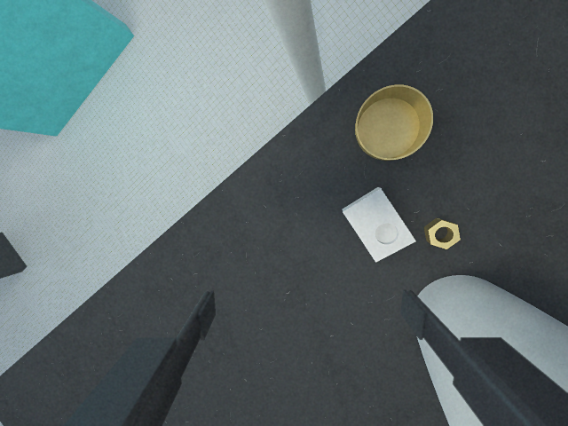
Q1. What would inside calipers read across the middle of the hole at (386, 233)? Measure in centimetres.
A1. 2.7

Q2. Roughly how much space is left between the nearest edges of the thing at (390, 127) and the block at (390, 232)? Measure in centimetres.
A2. 3.3

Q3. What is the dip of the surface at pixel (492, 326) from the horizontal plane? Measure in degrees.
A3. 88

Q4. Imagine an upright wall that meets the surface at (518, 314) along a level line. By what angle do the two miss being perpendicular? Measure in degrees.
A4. 87

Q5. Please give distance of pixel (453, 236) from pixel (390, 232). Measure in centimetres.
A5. 7.3

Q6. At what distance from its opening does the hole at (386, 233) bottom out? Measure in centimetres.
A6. 0.8

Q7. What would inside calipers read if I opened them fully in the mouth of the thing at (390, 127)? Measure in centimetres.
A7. 7.7

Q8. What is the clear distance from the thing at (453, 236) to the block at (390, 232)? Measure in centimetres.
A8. 1.8

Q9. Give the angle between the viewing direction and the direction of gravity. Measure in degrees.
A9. 16

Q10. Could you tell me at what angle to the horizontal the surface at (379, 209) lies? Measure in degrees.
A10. 0

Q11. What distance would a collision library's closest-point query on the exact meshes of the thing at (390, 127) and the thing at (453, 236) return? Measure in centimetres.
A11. 8.9

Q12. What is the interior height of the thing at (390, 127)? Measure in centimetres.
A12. 3.3

